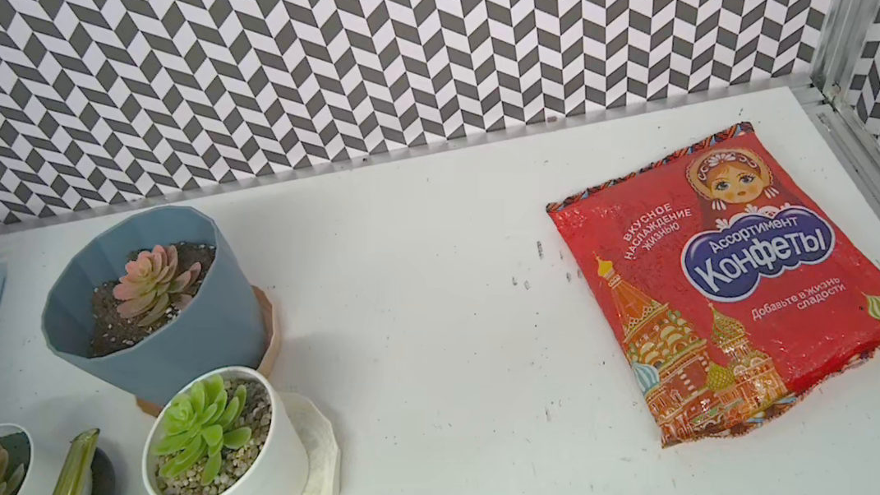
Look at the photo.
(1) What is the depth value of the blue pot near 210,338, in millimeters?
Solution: about 436 millimeters
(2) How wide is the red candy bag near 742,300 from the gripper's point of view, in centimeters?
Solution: about 19.3 centimeters
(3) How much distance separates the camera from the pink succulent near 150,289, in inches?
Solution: about 17.1 inches
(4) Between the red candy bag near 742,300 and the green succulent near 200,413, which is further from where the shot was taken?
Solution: the red candy bag
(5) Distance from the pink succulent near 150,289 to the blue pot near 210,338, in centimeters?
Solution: about 5.9 centimeters
